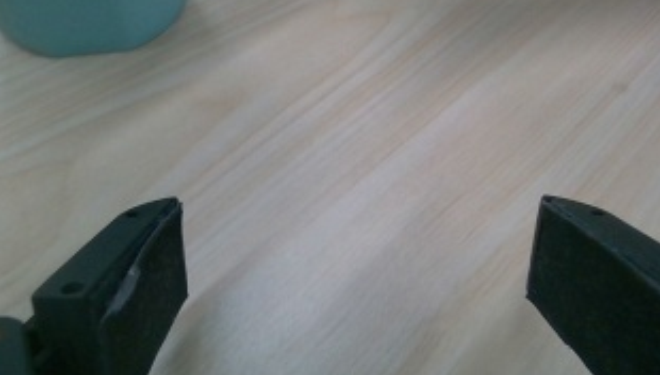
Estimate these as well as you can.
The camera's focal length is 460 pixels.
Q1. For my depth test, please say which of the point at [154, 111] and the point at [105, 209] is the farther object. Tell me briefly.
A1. the point at [154, 111]

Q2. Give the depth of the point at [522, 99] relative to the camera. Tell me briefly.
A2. It's 173 millimetres away.

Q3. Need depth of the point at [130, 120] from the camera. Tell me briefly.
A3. Somewhere near 147 millimetres.

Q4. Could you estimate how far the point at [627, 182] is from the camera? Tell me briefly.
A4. Estimated at 156 millimetres.

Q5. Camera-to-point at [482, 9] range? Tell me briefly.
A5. The depth is 201 millimetres.

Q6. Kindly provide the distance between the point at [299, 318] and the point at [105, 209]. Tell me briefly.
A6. About 63 millimetres, straight-line.

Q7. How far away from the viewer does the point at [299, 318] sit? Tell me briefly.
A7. Looks like 119 millimetres.

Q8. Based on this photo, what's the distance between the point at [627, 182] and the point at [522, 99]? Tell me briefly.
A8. Around 45 millimetres.

